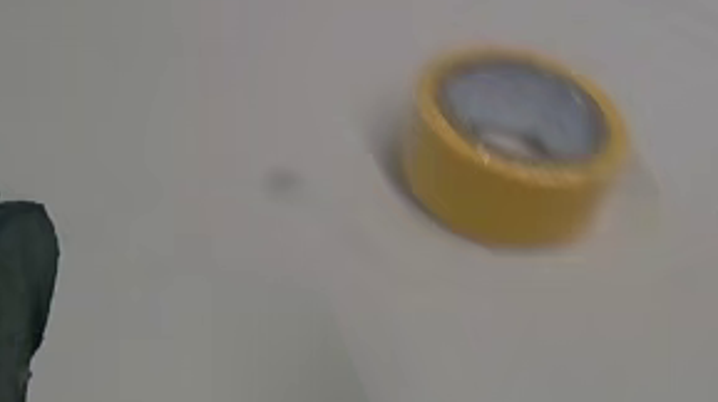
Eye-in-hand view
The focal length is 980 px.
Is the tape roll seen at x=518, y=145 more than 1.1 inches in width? yes
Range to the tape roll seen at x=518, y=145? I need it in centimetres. It's about 19.8 centimetres away.
